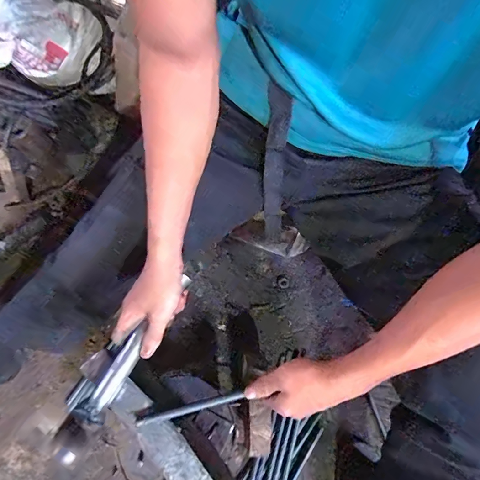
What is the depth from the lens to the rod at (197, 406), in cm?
44.9
